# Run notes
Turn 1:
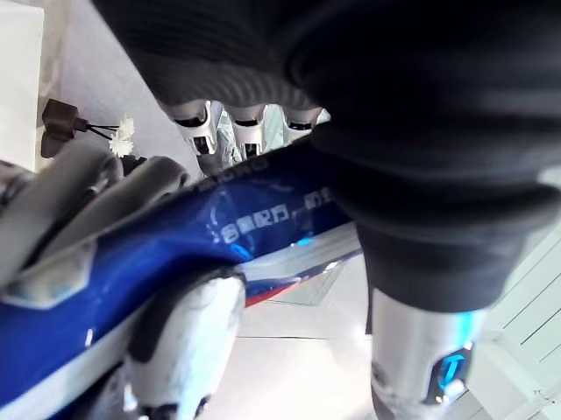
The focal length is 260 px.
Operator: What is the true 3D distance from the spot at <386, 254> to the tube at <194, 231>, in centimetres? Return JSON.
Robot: {"result_cm": 5}
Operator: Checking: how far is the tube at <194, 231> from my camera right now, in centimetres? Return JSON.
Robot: {"result_cm": 7}
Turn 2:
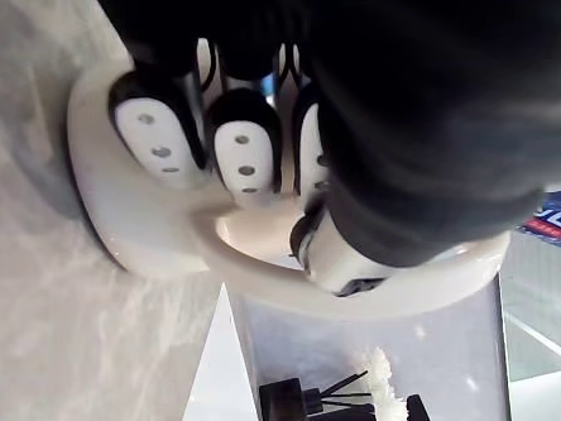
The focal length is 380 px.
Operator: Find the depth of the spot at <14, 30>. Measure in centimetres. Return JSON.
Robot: {"result_cm": 9}
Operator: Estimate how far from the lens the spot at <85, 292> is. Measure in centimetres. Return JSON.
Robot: {"result_cm": 11}
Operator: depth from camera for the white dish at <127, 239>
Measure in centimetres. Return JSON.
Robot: {"result_cm": 12}
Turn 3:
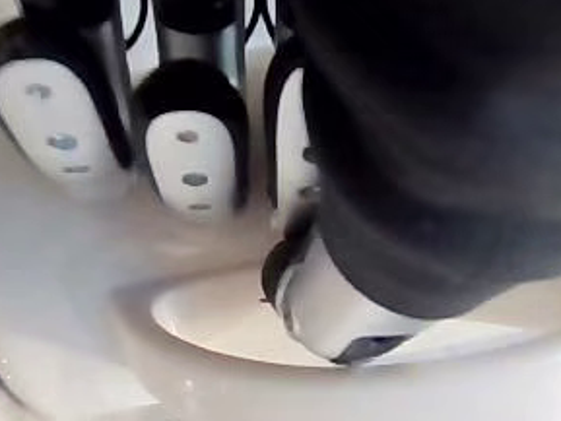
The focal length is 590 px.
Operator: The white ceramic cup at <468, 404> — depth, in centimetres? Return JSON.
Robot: {"result_cm": 11}
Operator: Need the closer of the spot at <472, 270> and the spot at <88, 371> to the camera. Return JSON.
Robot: {"result": "spot at <472, 270>"}
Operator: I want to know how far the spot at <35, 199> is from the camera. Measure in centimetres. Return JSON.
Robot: {"result_cm": 12}
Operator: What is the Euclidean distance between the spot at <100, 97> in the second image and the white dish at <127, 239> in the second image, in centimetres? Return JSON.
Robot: {"result_cm": 4}
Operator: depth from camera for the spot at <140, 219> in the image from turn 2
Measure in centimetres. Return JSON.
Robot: {"result_cm": 12}
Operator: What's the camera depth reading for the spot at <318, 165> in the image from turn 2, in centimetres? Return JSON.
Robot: {"result_cm": 9}
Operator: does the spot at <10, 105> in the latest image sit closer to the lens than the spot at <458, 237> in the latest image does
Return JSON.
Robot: {"result": false}
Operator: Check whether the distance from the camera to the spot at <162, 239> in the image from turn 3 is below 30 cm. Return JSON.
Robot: {"result": true}
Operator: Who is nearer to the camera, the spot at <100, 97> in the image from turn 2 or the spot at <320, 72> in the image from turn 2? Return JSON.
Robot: {"result": "spot at <320, 72> in the image from turn 2"}
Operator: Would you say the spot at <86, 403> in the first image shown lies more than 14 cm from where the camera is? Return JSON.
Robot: {"result": false}
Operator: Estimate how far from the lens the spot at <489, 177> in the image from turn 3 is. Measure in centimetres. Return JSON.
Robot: {"result_cm": 6}
